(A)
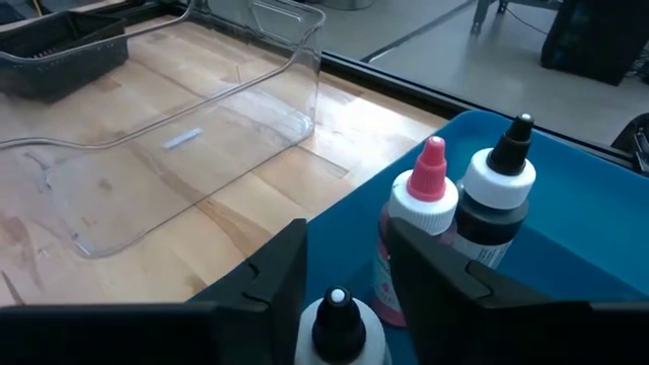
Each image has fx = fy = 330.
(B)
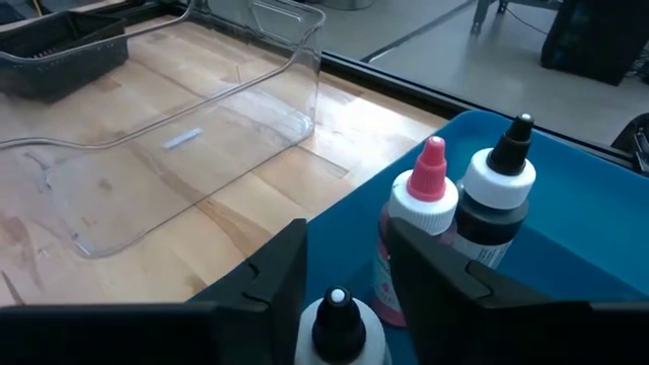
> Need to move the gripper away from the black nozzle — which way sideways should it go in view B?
left
